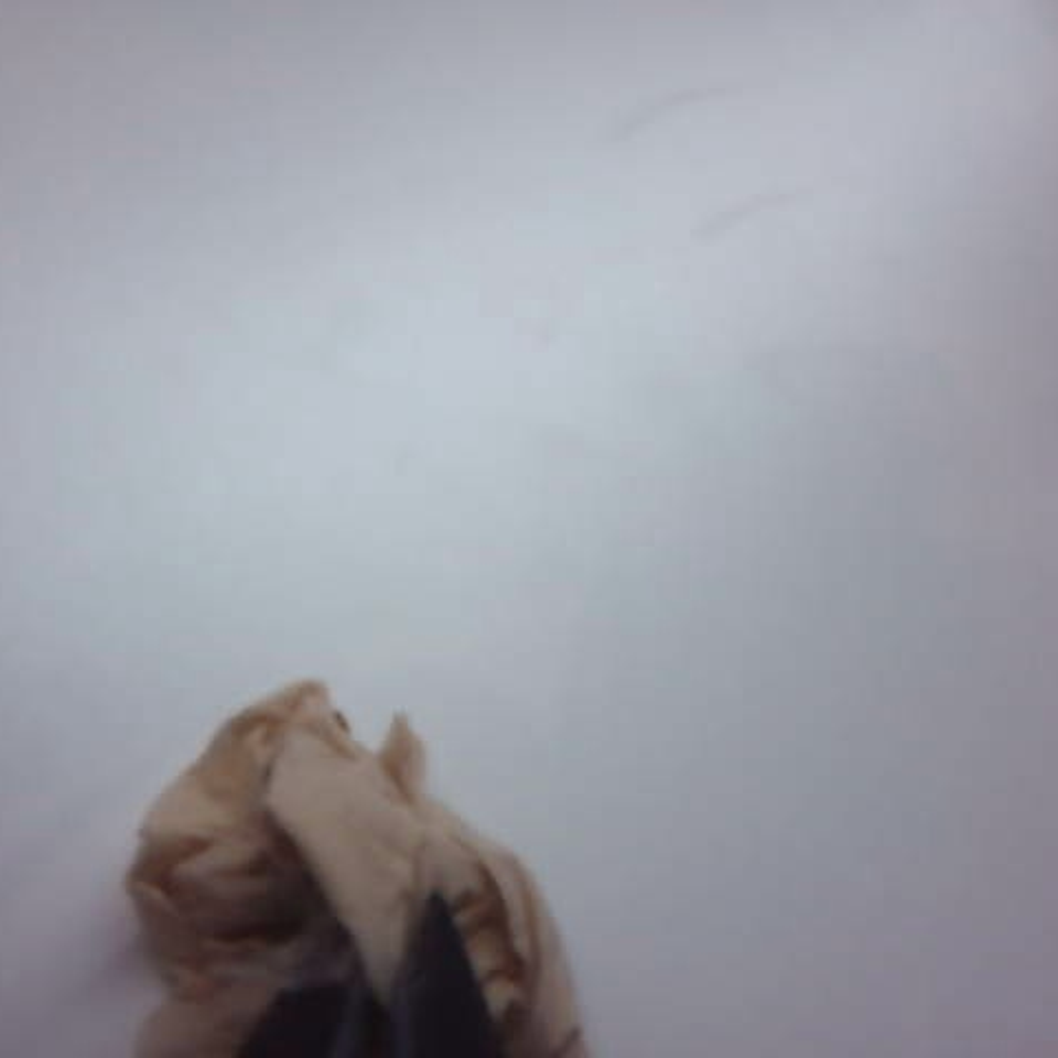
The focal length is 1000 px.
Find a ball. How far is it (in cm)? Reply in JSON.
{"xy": [267, 849], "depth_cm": 10.7}
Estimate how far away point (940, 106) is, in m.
0.259
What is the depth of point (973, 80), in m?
0.270
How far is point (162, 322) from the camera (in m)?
0.158
